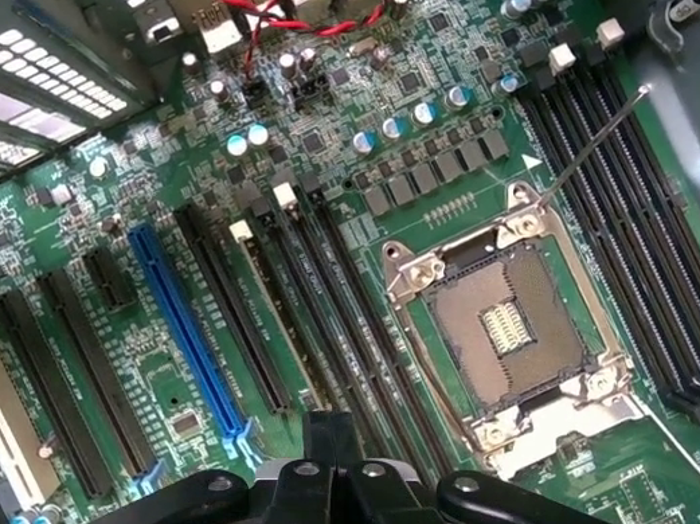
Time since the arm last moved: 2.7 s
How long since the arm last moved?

The arm last moved 2.7 s ago.

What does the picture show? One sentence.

A black gripper is in front of a green computer motherboard with several long slots, a metal-framed socket and a red twisted cable.

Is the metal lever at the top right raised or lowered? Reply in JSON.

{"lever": "raised"}

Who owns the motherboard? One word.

Unknown

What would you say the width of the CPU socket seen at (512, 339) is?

Approx. 78 mm.

